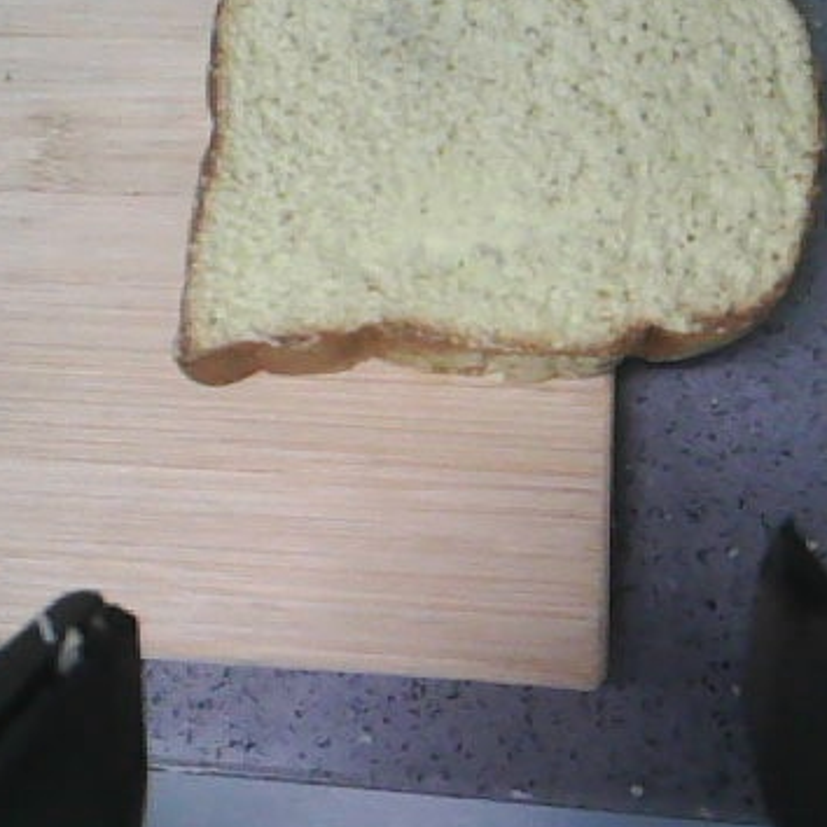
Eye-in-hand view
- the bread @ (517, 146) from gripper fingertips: 17 centimetres
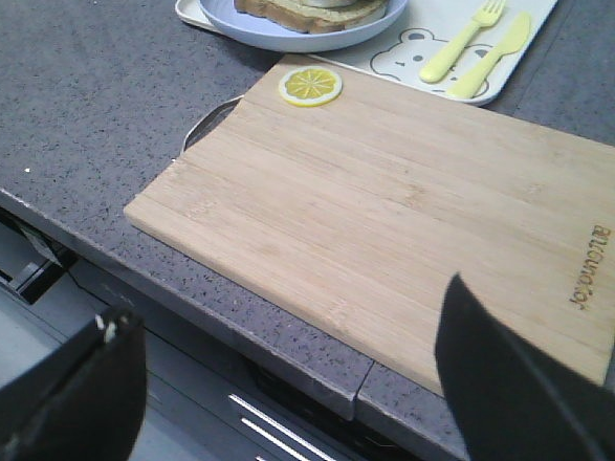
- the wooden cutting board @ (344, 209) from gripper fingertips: 27 centimetres
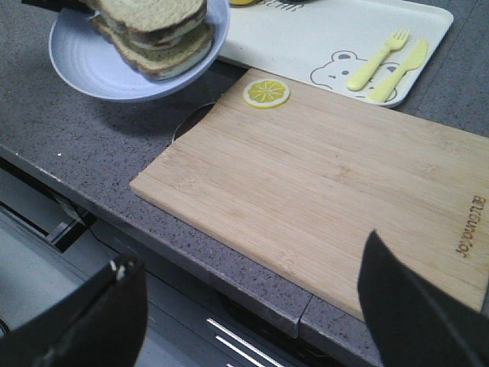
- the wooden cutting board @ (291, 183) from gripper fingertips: 27 centimetres
